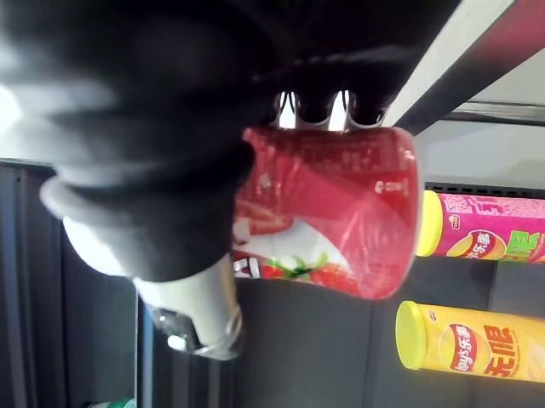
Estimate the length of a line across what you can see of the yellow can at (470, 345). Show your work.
True span ≈ 5.2 cm
Endpoints: (468, 373), (474, 310)
Apparent span = √((474 − 468)² + (373 − 310)²) = 63 px
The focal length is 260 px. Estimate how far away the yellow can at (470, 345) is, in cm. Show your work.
Distance from the camera = focal length × true span ÷ apparent span = 260 × 5.2 ÷ 63 = 21.5 cm
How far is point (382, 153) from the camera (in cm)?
8.9
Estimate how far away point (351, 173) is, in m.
0.089
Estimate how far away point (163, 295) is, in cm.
7.0
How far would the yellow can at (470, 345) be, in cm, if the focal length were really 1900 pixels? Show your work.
Distance from the camera = focal length × true span ÷ apparent span = 1900 × 5.2 ÷ 63 = 156.8 cm
